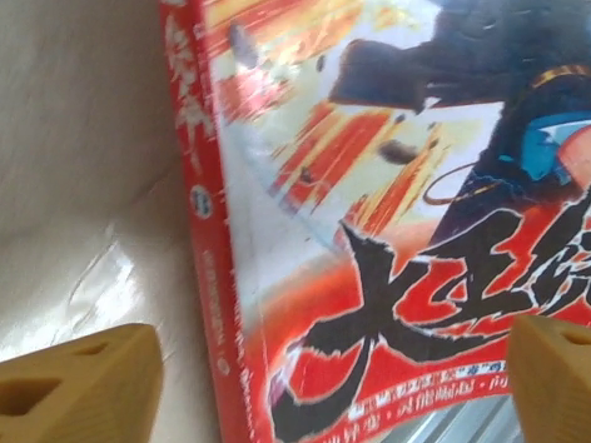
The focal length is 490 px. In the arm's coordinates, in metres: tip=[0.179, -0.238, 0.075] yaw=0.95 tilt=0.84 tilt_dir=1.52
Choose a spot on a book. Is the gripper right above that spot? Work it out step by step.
Book: at (448, 74)
Spot straight below the gripper: (181, 275)
Offset right in the image ≈ 0.029 m
Offset up in the image ≈ 0.053 m
Image right, in the arm's axes = (cos(yaw), sin(yaw)) = (cos(0.95), sin(0.95)) = (0.582, 0.813)
Image up, in the arm's axes = (-sin(yaw), cos(yaw)) = (-0.813, 0.582)
Move = offset right × image right + offset up × image up = 0.029 × (0.582, 0.813) + 0.053 × (-0.813, 0.582) = (-0.026, 0.054) m
Goal = tip + move = (0.179, -0.238) + (-0.026, 0.054) = (0.153, -0.184) m
Length of the move = √((-0.026)² + 0.054²) = 0.060 m
Lined up (within 0.02 m)? 0.060 ≥ 0.02, so no
